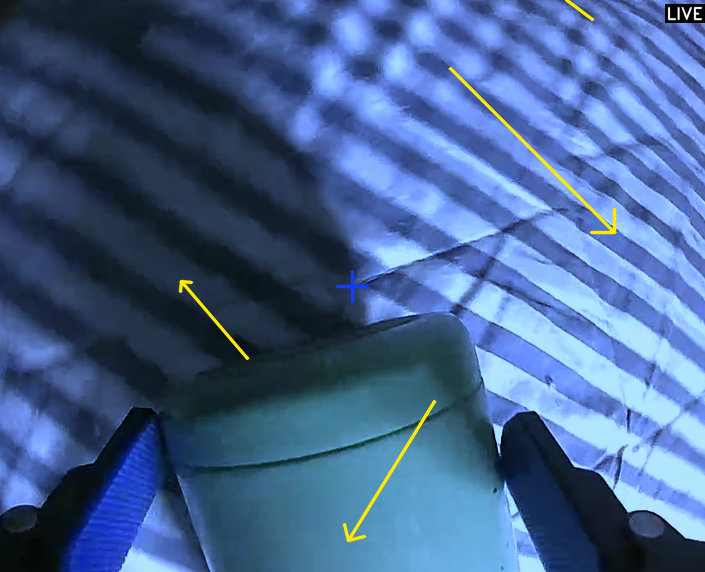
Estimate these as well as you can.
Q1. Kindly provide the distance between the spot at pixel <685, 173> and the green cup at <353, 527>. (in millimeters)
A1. 236

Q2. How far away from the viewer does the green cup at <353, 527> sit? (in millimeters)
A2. 92

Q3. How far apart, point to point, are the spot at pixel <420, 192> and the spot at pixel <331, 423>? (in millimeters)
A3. 100

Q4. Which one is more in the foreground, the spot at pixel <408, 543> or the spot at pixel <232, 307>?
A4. spot at pixel <408, 543>

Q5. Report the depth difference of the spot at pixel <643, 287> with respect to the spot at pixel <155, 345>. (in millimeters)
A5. 57

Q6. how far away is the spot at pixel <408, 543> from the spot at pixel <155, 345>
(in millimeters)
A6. 90

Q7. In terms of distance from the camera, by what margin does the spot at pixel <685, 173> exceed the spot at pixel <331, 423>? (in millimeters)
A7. 125

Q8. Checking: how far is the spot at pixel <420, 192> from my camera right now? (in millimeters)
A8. 173

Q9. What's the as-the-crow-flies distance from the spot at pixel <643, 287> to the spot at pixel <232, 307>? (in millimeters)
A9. 168

